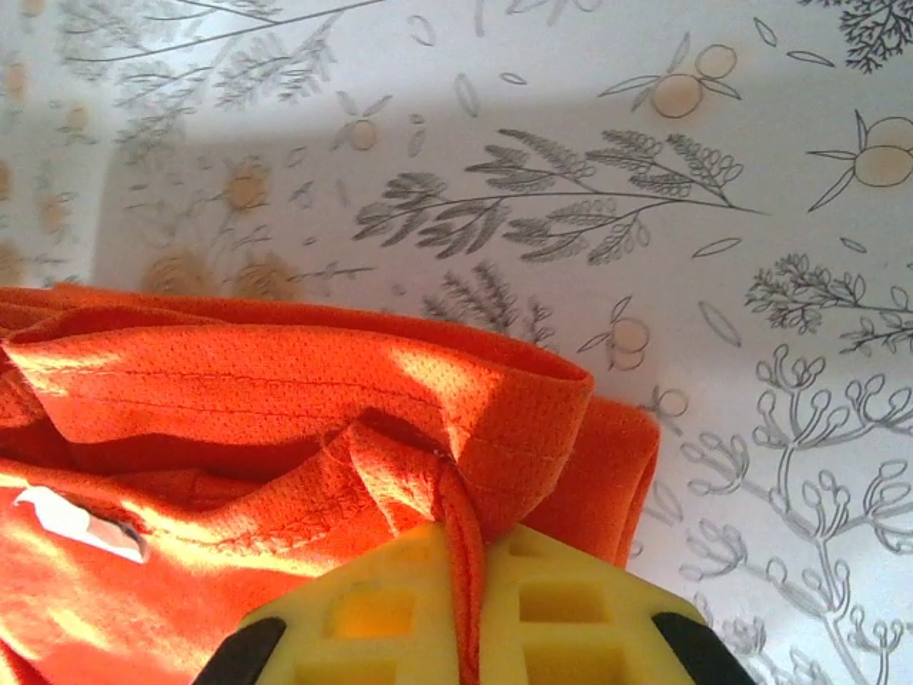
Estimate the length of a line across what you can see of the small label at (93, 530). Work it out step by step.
Real size ≈ 2.5 cm
Edges: (18, 495), (147, 556)
Size in pixels = √((147 - 18)² + (556 - 495)²) = 143 px
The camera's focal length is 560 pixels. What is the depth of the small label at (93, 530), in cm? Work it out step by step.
Depth = focal length · real size / size in pixels = 560 · 2.5 / 143 = 9.8 cm
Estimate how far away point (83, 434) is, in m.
0.099
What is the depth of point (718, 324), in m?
0.137
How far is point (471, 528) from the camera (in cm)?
7.9
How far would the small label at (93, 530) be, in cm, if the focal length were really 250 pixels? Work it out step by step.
Depth = focal length · real size / size in pixels = 250 · 2.5 / 143 = 4.4 cm
